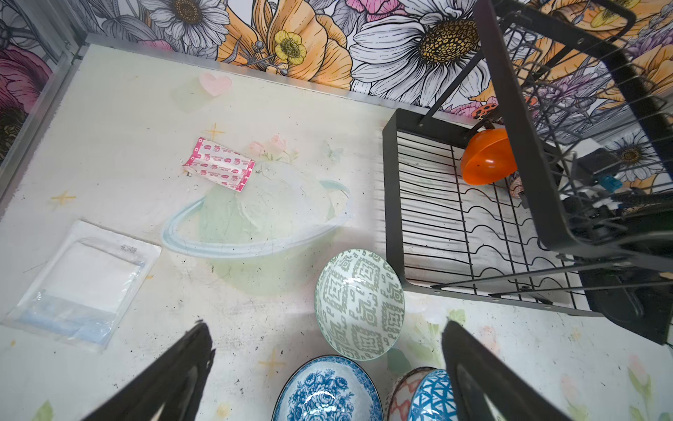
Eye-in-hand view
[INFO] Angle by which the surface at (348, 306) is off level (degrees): 1°
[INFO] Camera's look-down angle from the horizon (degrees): 63°
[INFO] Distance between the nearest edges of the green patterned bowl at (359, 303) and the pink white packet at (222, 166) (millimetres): 161 mm
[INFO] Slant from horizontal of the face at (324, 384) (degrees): 19°
